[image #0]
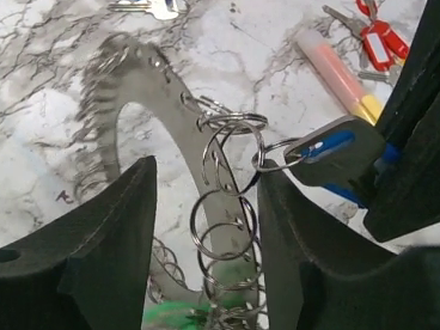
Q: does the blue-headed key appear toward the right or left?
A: right
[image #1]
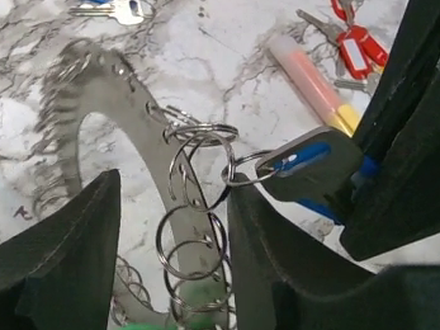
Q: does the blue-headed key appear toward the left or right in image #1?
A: right
